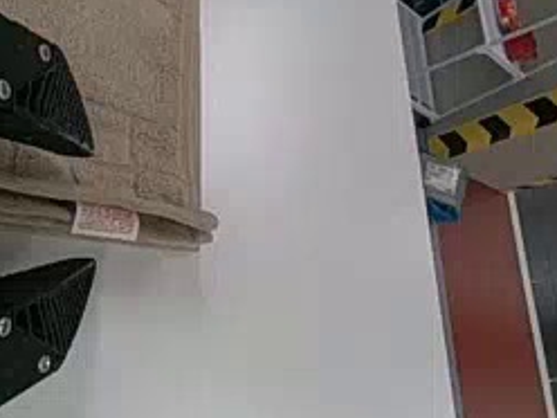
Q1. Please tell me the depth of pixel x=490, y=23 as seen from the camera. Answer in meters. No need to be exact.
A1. 1.78

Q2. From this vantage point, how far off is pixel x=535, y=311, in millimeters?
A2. 2724

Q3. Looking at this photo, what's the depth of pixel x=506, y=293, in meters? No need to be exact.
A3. 2.50

